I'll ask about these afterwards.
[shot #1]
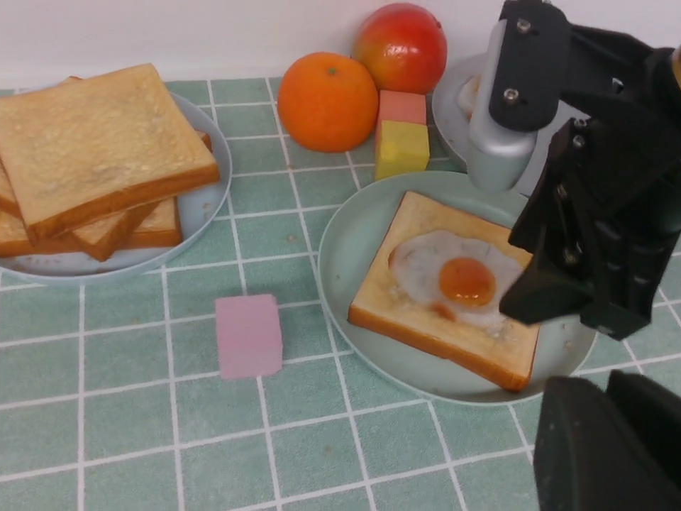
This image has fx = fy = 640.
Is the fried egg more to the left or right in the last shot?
right
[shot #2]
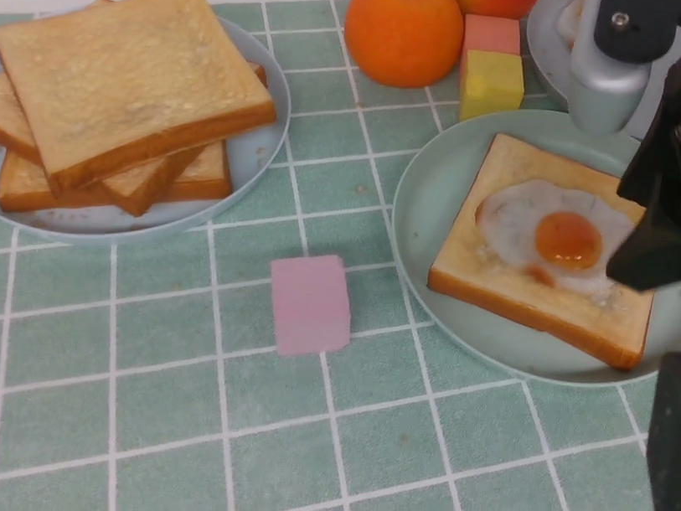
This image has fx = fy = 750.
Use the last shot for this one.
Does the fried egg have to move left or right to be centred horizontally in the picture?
left
